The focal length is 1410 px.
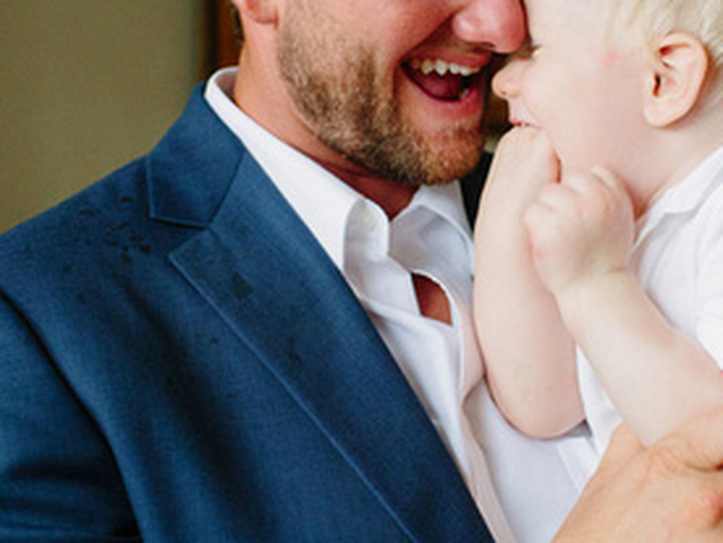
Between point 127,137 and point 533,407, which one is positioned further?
point 127,137

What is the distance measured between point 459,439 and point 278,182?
32 centimetres

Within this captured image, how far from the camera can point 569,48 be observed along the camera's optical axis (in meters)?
1.42

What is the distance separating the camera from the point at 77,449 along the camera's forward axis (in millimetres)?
1160

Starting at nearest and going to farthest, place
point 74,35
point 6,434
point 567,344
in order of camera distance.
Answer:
point 6,434, point 567,344, point 74,35

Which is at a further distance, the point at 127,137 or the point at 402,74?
the point at 127,137

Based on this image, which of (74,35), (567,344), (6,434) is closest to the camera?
(6,434)

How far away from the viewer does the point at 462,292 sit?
149cm

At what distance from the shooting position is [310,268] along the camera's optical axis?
134 centimetres

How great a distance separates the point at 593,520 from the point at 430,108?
494 millimetres

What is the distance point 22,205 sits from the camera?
2.91 metres

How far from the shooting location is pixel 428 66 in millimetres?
1476

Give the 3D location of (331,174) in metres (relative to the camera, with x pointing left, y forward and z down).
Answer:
(0.03, 1.46, -0.10)

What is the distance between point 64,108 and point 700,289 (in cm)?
193

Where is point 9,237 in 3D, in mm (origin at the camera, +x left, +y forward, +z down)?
(309, 1305, -32)

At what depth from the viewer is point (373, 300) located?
4.68ft

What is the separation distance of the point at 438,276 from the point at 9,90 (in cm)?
166

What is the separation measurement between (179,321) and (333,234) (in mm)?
196

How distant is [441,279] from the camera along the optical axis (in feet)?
4.80

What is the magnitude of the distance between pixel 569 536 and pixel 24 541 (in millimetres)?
420

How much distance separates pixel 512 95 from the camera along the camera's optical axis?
1.46m

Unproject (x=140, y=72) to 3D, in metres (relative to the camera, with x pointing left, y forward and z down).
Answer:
(0.46, 2.99, -0.42)
